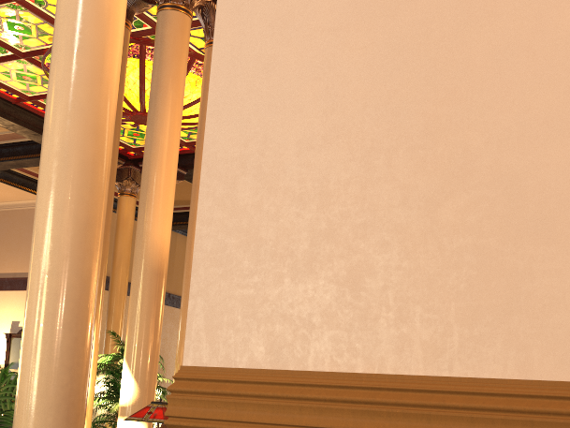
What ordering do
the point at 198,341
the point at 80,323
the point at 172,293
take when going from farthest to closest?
the point at 172,293, the point at 80,323, the point at 198,341

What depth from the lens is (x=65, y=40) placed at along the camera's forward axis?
455 centimetres

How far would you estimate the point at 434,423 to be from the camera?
1610 mm

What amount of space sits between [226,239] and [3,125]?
45.8 feet

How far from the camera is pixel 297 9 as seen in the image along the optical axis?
209cm

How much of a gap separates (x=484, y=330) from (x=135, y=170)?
1538 centimetres

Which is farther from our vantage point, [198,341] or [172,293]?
[172,293]

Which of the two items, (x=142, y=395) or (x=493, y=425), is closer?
(x=493, y=425)

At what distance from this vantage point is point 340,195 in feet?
6.21

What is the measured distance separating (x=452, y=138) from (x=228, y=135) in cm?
59

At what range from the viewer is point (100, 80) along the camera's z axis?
14.9ft

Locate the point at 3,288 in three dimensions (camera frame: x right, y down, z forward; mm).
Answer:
(-7241, 1992, 21855)

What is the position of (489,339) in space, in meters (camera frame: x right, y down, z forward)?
(0.42, 0.25, 1.62)

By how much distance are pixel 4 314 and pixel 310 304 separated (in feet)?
69.6

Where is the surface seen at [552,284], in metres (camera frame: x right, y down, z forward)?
(0.53, 0.13, 1.59)

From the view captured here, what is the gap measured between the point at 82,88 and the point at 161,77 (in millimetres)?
4553

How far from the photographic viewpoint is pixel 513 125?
5.65 ft

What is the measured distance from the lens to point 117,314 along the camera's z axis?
1608cm

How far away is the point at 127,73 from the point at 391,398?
433 inches

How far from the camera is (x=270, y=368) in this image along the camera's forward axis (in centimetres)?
187

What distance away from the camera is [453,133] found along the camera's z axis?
5.87 feet

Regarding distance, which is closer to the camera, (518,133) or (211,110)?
(518,133)

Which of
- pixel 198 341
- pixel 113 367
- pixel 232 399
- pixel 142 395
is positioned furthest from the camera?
pixel 113 367
